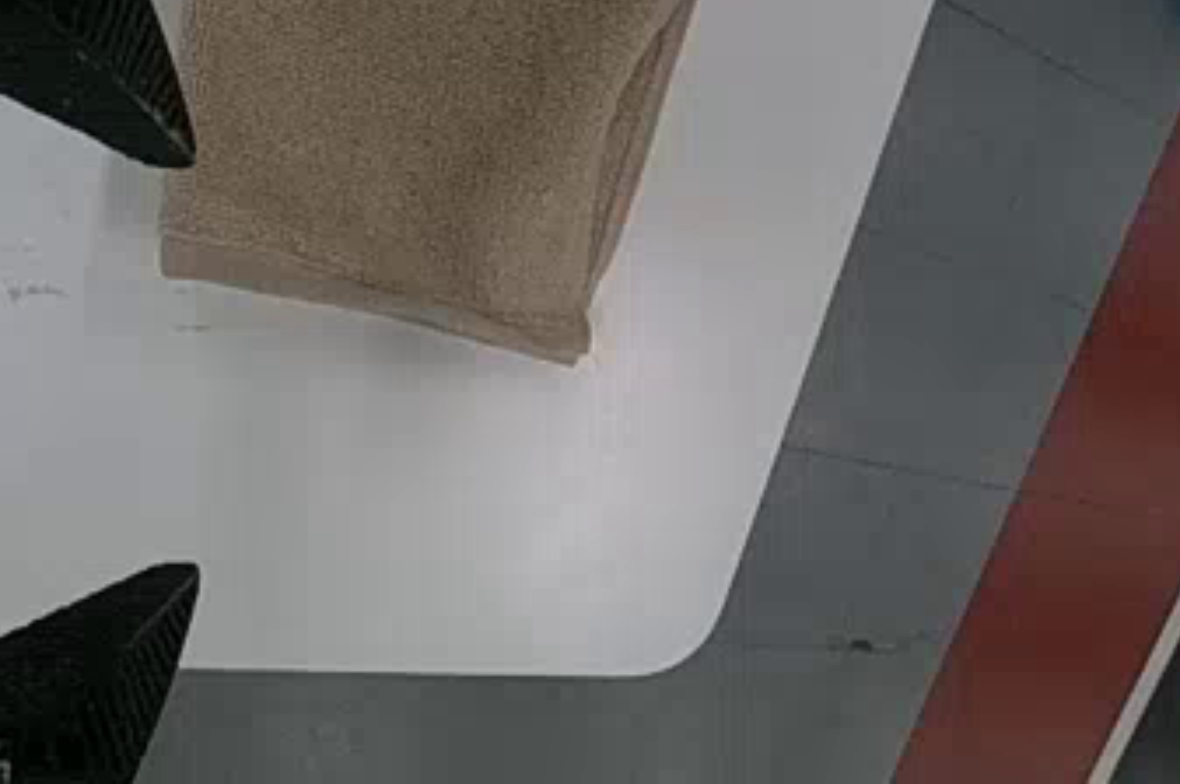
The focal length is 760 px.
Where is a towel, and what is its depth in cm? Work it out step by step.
Pixel: (425, 82)
Endpoints: (182, 55), (641, 155)
Size in pixels = sqrt((641 - 182)^2 + (155 - 55)^2) = 470 px
Real size ≈ 16.3 cm
Depth = focal length * real size / size in pixels = 760 * 16.3 / 470 = 26.4 cm
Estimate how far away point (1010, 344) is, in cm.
156.6
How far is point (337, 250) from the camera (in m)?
0.253
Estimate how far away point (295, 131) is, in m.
0.250
